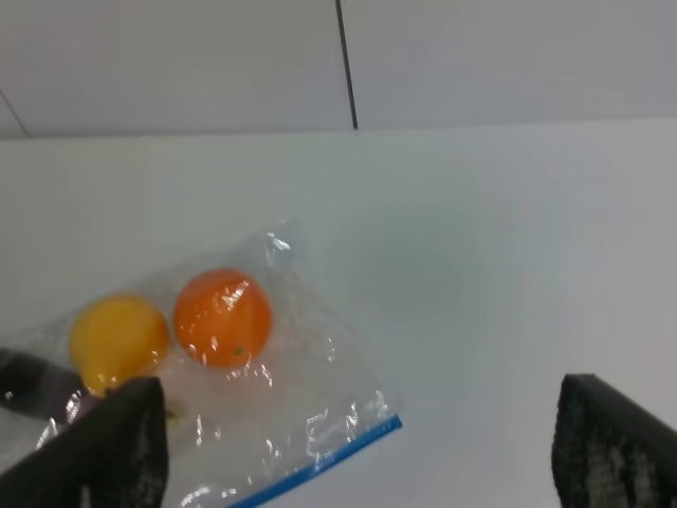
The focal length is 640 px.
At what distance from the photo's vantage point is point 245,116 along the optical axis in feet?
2.140

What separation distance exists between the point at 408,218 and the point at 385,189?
0.143 ft

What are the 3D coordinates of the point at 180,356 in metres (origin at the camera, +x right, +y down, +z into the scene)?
(-0.125, 0.078, 0.513)

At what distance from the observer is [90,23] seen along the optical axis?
0.588 m

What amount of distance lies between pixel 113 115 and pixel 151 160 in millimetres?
60

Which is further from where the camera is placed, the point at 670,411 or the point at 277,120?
the point at 277,120

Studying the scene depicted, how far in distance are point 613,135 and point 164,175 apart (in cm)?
44.0

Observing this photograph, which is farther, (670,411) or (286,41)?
(286,41)

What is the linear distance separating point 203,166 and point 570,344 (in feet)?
1.293

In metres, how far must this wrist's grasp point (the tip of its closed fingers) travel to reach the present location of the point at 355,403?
0.354

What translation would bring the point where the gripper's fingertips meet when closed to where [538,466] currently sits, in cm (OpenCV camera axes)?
(12.7, 10.5, 29.9)

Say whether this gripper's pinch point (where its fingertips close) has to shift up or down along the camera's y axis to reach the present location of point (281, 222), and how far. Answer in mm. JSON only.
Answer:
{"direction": "up", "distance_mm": 64}

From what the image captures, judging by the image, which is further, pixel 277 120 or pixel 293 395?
pixel 277 120

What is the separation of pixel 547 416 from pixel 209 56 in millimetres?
428

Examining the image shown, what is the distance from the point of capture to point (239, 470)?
447 mm

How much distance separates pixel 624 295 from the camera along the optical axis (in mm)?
492

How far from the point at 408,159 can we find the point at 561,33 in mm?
170

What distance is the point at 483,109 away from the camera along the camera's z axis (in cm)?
61.1

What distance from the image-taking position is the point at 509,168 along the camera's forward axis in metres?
0.594

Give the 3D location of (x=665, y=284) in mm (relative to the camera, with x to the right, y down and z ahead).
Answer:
(253, 20, 493)

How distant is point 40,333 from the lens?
55.1 cm

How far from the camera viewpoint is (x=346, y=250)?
55.9 cm

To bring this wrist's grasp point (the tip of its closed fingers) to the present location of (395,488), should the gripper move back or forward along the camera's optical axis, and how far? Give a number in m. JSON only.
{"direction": "forward", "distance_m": 0.303}

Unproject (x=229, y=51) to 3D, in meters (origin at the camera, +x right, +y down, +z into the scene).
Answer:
(-0.099, -0.191, 0.592)

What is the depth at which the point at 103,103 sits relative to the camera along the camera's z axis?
26.10 inches
